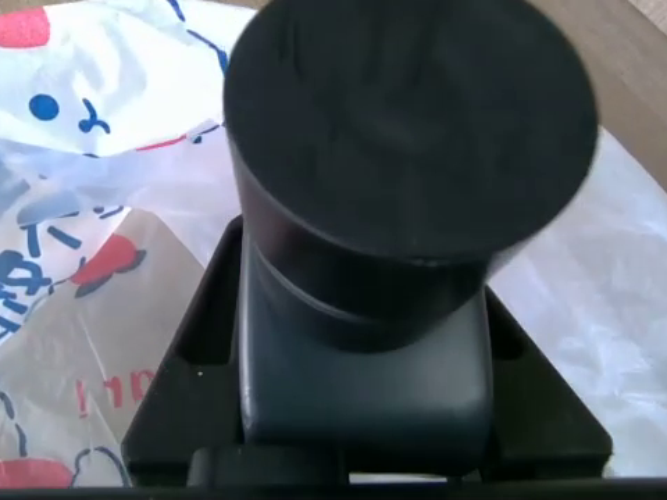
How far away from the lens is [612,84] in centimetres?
29.2

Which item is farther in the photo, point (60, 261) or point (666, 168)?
point (666, 168)

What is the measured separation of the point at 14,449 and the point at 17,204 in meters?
0.087

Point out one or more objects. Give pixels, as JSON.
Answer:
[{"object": "black cylinder", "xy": [405, 153]}]

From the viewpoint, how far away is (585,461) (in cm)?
7.1

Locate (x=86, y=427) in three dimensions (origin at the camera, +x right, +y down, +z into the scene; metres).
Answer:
(-0.090, 0.065, 0.158)

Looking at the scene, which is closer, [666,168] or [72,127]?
[72,127]

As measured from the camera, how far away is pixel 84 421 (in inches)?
6.23

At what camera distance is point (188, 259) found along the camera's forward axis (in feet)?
0.619

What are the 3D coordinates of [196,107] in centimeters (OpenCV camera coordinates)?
(-3.2, -3.3, 10.3)

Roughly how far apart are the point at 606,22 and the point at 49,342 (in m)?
0.371

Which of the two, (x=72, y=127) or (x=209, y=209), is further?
(x=209, y=209)

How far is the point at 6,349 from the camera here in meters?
0.157

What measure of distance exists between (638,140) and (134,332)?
29.0 cm

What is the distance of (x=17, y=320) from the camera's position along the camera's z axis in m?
0.158

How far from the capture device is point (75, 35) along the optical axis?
9.8cm

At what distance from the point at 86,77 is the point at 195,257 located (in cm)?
10.0

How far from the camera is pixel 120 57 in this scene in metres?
0.100
